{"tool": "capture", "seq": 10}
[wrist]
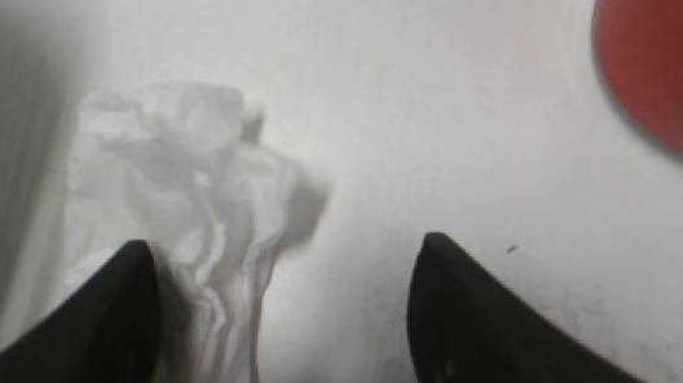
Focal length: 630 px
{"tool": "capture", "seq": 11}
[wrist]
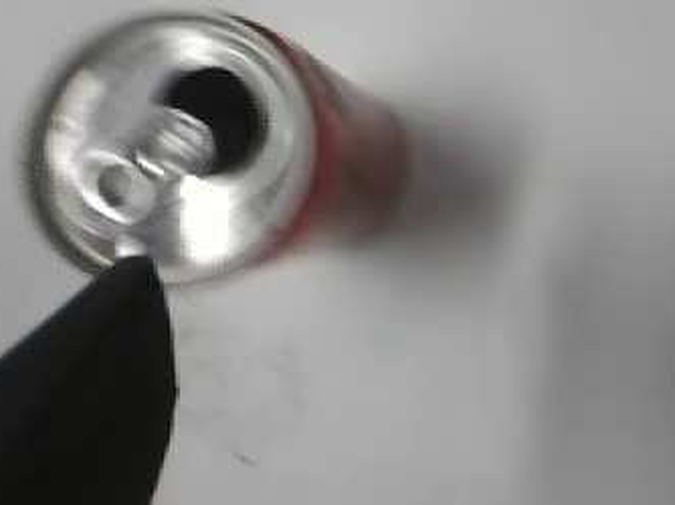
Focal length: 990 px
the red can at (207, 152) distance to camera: 0.203 metres
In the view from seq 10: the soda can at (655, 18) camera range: 0.099 metres
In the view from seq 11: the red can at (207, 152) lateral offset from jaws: 0.045 metres to the left
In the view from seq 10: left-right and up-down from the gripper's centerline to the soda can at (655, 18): 0.058 metres to the right, then 0.053 metres up
